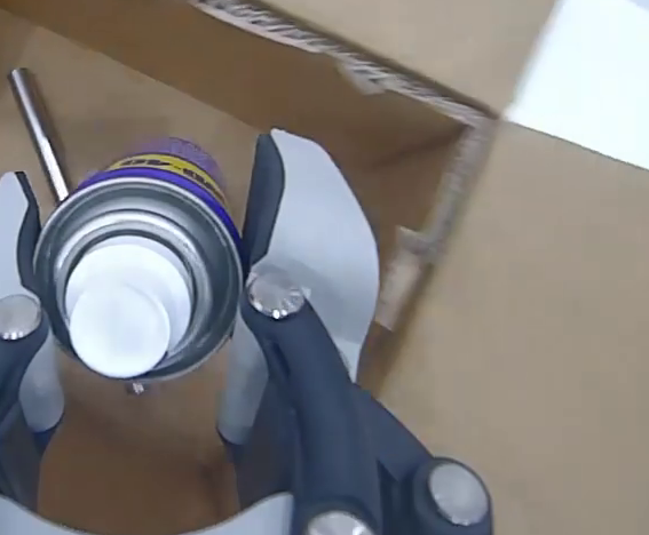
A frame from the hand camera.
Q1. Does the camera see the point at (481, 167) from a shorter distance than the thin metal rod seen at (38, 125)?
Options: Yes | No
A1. Yes

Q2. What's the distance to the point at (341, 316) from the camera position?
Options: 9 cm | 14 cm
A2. 9 cm

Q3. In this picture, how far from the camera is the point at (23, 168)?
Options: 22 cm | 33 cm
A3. 33 cm

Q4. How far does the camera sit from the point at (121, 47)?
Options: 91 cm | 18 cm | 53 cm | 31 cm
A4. 31 cm

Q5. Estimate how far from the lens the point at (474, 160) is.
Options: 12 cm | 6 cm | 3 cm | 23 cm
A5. 23 cm

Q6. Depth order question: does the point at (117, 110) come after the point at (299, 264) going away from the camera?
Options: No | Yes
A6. Yes

